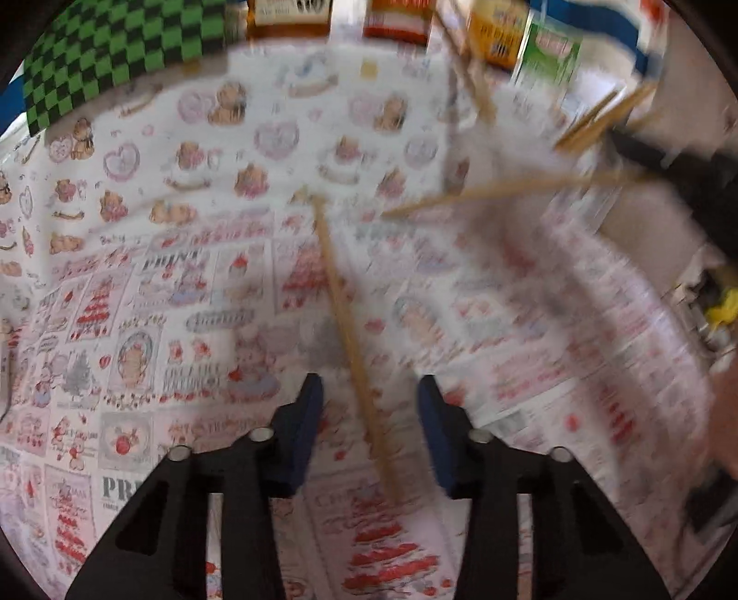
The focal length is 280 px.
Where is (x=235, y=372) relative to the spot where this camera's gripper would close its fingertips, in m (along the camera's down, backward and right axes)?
(-0.002, -0.001, -0.067)

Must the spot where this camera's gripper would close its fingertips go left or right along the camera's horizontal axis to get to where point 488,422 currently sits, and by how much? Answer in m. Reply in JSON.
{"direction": "right", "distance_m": 0.062}

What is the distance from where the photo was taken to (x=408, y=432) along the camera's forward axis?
0.401 feet

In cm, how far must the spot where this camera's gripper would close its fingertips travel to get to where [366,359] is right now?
1.7

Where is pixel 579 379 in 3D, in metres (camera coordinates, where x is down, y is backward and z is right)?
(0.048, -0.148, 0.143)

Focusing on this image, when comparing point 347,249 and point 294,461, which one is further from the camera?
point 347,249

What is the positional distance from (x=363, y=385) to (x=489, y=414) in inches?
2.67

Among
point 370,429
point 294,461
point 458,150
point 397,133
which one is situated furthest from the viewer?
point 458,150

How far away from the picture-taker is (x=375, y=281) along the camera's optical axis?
18.4 centimetres

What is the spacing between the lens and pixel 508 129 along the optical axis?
225 millimetres

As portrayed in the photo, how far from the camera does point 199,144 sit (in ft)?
0.530

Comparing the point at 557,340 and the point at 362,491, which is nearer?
the point at 362,491

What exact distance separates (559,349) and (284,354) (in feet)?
0.585

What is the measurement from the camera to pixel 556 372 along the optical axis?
0.493 feet

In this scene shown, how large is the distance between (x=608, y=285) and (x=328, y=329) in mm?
295

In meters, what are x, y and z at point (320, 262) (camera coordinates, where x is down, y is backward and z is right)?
(-0.031, -0.190, -0.032)

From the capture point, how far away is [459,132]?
0.226m

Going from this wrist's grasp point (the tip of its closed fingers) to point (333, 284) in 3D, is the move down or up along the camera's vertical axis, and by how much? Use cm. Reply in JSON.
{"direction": "up", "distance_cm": 5.0}

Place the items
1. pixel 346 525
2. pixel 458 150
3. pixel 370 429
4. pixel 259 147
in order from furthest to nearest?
pixel 458 150, pixel 259 147, pixel 370 429, pixel 346 525

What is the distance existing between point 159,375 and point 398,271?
6.50 inches

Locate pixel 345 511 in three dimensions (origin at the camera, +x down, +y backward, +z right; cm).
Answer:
(8.4, -9.5, -0.9)

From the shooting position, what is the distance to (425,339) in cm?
15.9

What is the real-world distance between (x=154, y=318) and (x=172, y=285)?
29mm

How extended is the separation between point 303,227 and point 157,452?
0.186 meters

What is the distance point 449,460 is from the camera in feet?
0.232

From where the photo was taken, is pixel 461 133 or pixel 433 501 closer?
pixel 433 501

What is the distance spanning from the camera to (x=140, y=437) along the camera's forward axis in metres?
0.097
